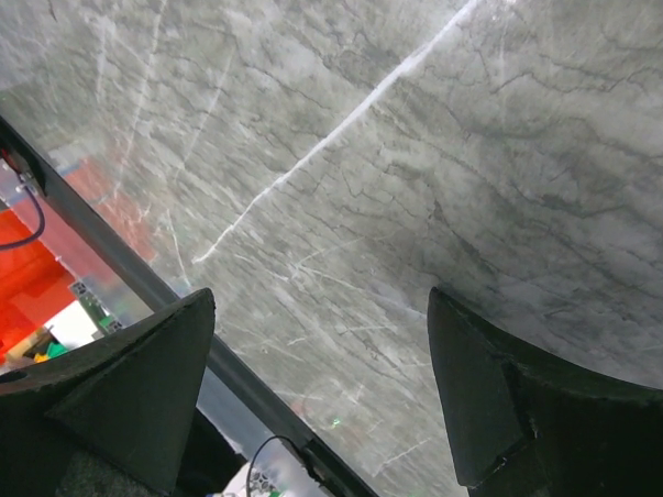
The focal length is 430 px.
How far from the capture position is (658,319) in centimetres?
9.9

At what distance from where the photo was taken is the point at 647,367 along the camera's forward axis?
0.359 feet

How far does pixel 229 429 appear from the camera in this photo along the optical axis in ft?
2.356

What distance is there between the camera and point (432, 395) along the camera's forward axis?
0.633ft

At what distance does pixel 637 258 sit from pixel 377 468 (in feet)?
0.884

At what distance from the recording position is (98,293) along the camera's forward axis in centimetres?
81.9

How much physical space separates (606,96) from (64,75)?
0.292m

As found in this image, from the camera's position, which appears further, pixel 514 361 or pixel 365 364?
pixel 365 364

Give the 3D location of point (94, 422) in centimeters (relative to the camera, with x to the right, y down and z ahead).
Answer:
(-4.3, 3.1, 7.7)

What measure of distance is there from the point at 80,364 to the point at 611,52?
0.114m

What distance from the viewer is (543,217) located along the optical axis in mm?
104

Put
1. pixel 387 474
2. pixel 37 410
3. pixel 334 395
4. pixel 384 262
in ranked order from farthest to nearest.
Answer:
pixel 387 474 > pixel 334 395 > pixel 384 262 > pixel 37 410

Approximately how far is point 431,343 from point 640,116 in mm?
88

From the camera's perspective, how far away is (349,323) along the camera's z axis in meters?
0.205

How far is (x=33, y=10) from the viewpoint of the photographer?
23.4 centimetres

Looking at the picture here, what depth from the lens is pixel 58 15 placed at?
8.54 inches

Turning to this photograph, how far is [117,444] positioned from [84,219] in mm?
447

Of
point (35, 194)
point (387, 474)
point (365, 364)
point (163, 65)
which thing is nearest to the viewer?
point (163, 65)

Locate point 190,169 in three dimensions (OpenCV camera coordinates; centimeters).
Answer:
(-7.2, -4.0, 22.1)

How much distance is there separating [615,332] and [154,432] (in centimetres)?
11.7

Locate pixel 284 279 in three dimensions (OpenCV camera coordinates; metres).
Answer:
(-0.024, 0.016, 0.224)

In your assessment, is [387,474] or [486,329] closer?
[486,329]

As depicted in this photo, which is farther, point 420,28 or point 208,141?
point 208,141
